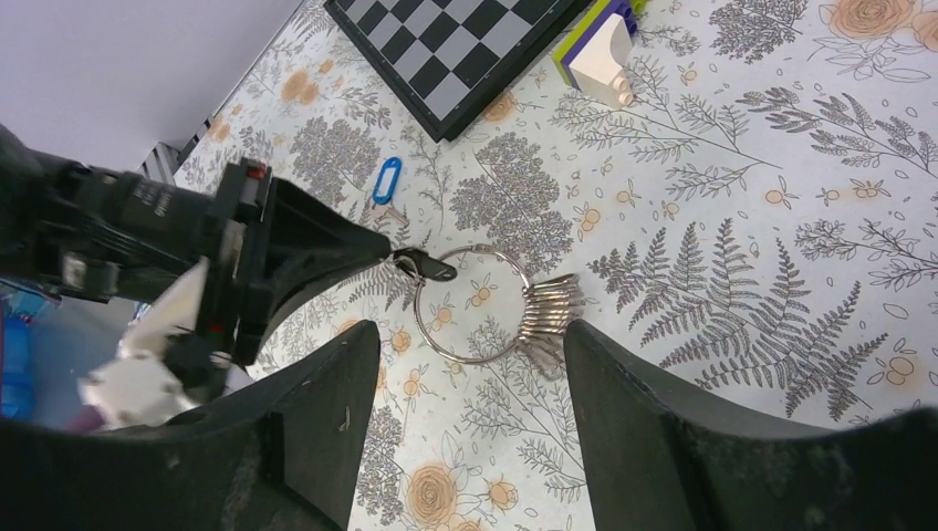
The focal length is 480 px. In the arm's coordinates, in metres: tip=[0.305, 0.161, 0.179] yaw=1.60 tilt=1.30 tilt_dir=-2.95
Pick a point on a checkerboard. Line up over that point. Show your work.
Checkerboard: at (447, 49)
Going straight down, the gripper lands at: (617, 394)
Gap right in the image ≈ -0.110 m
Gap up in the image ≈ 0.310 m
Image right, in the arm's axes = (cos(yaw), sin(yaw)) = (cos(1.60), sin(1.60)) = (-0.029, 1.000)
Image up, in the arm's axes = (-sin(yaw), cos(yaw)) = (-1.000, -0.029)
Move = gap right * image right + gap up * image up = -0.110 * (-0.029, 1.000) + 0.310 * (-1.000, -0.029) = (-0.307, -0.119) m
Goal = tip + move = (0.305, 0.161) + (-0.307, -0.119) = (-0.002, 0.042) m
Distance to move = sqrt((-0.307)^2 + (-0.119)^2) = 0.329 m
Lined up before the move (within 0.02 m)? 0.329 >= 0.02, so no
